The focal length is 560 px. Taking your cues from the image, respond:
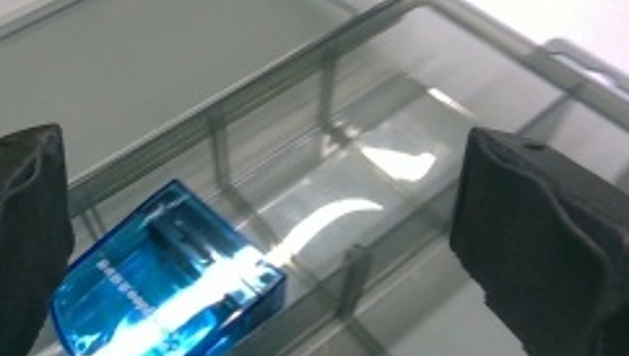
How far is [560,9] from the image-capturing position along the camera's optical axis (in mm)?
276

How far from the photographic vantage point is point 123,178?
0.533ft

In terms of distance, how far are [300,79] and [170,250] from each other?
0.07 m

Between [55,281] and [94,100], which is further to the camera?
[94,100]

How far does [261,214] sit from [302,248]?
0.02 meters

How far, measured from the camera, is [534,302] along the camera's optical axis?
8.6 centimetres

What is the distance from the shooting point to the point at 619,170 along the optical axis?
0.646 feet

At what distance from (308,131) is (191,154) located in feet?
0.18

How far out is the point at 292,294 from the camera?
182 millimetres

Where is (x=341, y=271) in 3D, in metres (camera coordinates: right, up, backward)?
(0.007, -0.024, -0.149)

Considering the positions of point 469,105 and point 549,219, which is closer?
point 549,219

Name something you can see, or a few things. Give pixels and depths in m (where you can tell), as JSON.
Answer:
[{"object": "grey compartment box", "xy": [417, 250]}, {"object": "blue translucent case", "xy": [172, 310], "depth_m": 0.154}]

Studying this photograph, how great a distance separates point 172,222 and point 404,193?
85 mm

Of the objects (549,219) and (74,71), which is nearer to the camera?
(549,219)

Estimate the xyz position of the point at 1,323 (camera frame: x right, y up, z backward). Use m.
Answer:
(-0.043, -0.020, -0.072)

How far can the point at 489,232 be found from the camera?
9.4 centimetres

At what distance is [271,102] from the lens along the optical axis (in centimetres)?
19.2

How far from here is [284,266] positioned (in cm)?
18.9
